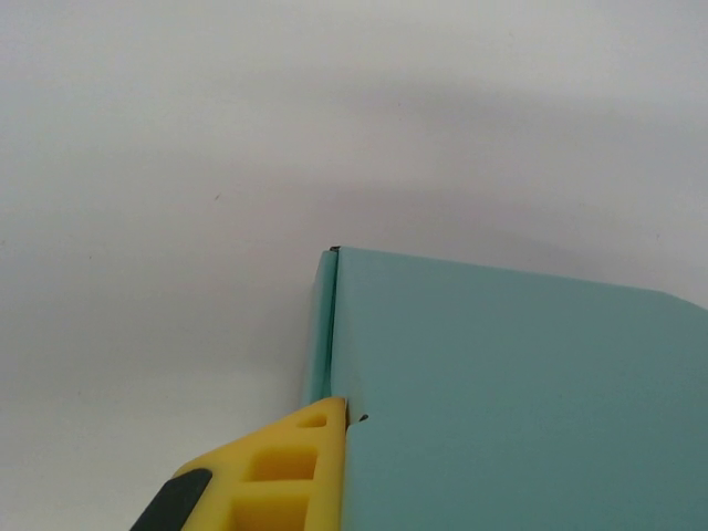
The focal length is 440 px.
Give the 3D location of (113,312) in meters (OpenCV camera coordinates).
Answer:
(-0.098, 0.019, 0.179)

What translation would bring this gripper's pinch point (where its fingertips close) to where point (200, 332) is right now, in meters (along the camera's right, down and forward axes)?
(-0.065, -0.006, 0.090)

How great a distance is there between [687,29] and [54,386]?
40.4cm

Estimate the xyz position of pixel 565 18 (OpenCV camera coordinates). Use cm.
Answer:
(13.2, -15.2, 26.3)

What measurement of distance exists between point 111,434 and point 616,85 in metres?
0.319

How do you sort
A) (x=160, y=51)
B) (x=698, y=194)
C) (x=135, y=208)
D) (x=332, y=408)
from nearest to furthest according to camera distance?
(x=332, y=408), (x=135, y=208), (x=160, y=51), (x=698, y=194)

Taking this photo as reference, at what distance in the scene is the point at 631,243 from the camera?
23.0 cm

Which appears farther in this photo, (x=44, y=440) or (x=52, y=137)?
(x=52, y=137)

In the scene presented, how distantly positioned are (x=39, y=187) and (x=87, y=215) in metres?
0.024

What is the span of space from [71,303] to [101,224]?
36 millimetres

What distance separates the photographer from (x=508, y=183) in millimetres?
227

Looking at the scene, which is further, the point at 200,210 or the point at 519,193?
the point at 519,193

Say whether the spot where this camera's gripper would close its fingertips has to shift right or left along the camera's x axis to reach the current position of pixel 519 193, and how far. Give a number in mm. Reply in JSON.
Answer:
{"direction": "right", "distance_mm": 87}

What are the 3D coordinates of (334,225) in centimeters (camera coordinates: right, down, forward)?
(-0.7, -1.9, 20.5)

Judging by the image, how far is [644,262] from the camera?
0.229 meters

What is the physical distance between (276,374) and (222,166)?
0.099 metres

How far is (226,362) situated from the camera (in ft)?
0.595

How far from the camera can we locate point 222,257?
192 mm

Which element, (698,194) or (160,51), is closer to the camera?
(160,51)

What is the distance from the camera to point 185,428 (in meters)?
0.172

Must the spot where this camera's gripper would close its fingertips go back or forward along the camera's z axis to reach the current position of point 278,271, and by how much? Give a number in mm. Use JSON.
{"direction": "forward", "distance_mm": 102}

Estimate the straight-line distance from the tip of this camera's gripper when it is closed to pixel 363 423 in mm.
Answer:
15

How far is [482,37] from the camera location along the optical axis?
0.249 m

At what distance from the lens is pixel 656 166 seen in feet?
0.809

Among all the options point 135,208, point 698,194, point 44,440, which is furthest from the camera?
point 698,194

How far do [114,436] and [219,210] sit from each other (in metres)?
0.102

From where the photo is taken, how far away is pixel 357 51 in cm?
23.2
